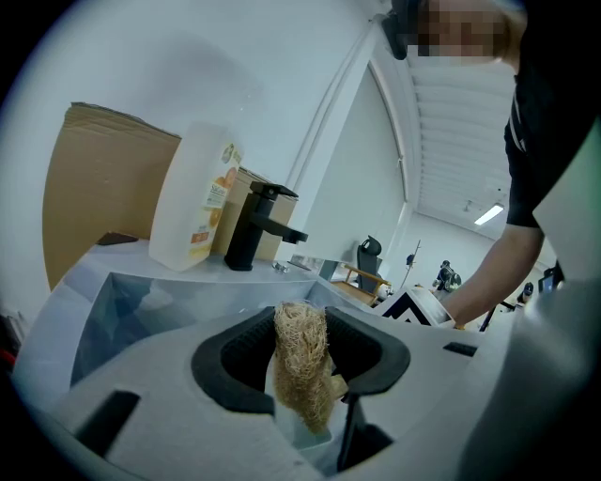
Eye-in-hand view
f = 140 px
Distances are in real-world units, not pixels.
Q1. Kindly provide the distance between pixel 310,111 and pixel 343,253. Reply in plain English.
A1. Somewhere around 46.7 inches.

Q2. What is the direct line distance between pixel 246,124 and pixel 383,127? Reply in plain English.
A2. About 69.8 inches.

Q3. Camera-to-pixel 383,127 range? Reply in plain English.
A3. I'd say 49.1 inches.

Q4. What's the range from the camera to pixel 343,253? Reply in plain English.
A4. Pixel 343,253 sits about 53.0 inches away.

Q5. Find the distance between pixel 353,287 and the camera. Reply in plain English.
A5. Close to 39.8 inches.

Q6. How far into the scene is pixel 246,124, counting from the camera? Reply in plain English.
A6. That's 11.1 inches.

